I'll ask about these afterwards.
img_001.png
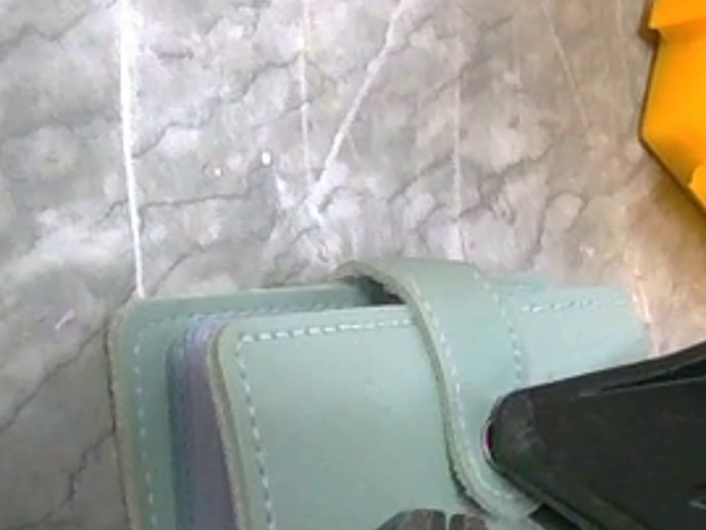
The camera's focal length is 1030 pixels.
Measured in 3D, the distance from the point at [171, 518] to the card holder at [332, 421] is 2.7 cm.
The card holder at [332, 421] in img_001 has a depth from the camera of 13.8 cm.
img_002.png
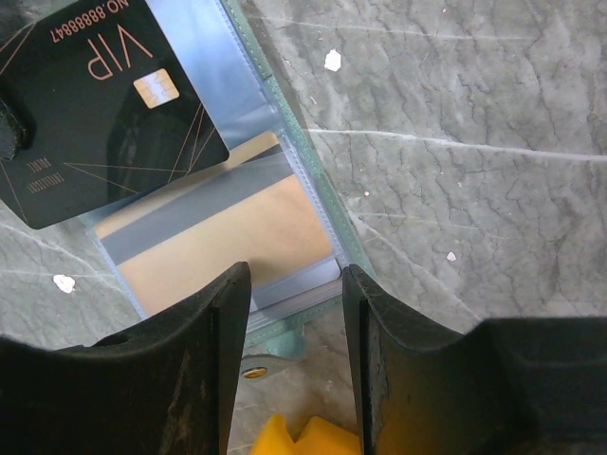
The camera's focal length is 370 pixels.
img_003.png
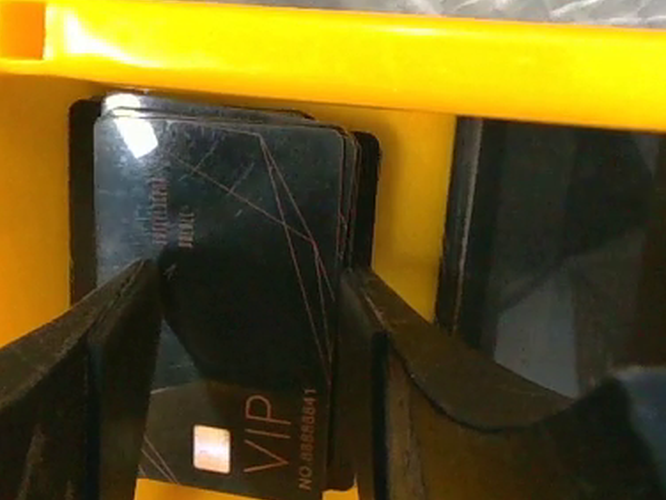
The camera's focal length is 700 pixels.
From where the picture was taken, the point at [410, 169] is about 15.0 cm away.
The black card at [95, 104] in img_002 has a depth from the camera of 11.3 cm.
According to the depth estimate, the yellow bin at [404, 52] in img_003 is 8.9 cm from the camera.
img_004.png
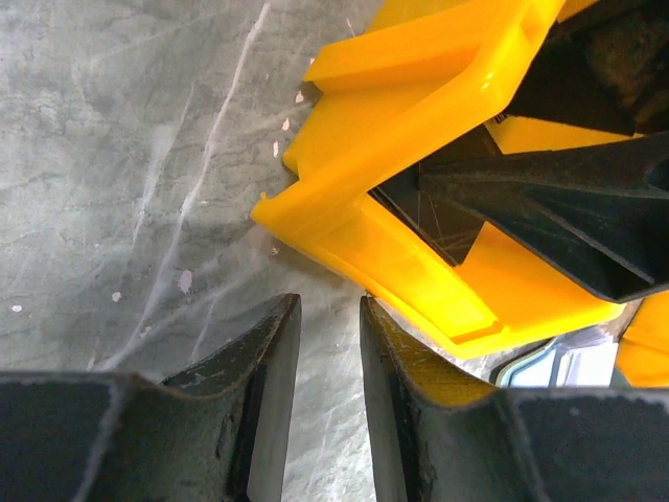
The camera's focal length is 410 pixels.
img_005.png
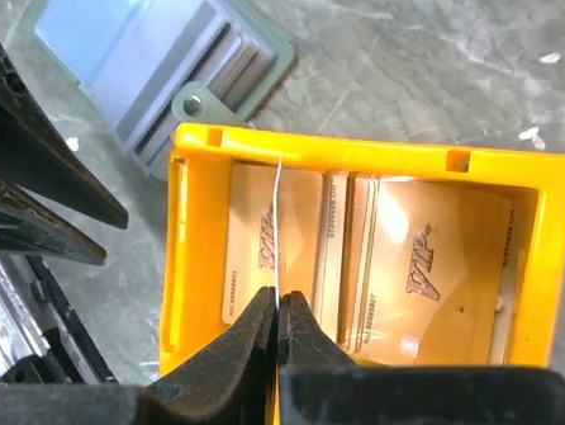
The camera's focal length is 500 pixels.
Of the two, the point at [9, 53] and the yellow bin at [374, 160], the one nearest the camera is the yellow bin at [374, 160].
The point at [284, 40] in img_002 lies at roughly 14.6 cm from the camera.
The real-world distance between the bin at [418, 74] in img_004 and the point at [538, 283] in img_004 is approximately 9.7 cm.
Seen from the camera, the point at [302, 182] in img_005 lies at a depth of 23.7 cm.
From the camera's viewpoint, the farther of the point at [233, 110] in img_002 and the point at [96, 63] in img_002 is the point at [233, 110] in img_002.
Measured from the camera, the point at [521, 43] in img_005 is 21.4 cm away.
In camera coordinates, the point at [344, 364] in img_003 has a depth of 14.2 cm.
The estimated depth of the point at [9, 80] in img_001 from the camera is 13.7 cm.
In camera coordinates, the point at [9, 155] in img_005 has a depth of 23.7 cm.
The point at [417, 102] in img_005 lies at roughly 23.3 cm from the camera.
